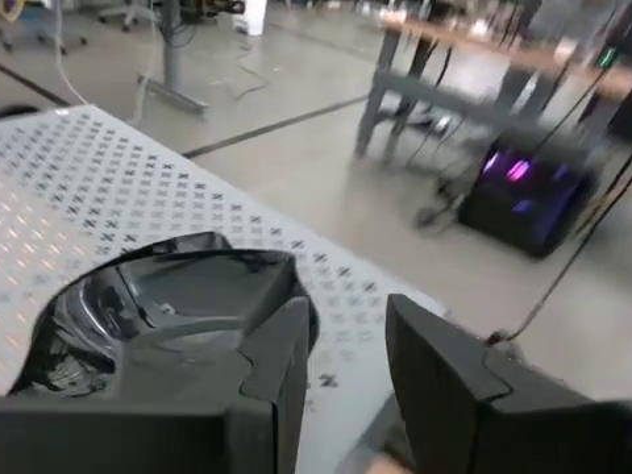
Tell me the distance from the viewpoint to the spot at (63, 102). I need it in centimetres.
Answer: ~255.3 centimetres.
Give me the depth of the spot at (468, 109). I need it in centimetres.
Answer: ~230.9 centimetres.
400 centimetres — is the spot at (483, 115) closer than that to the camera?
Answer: Yes.
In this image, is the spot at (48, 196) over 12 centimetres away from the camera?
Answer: Yes.
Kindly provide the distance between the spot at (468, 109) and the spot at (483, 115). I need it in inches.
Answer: ~3.8 inches.
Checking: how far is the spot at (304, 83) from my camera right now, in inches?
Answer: ~147.7 inches.
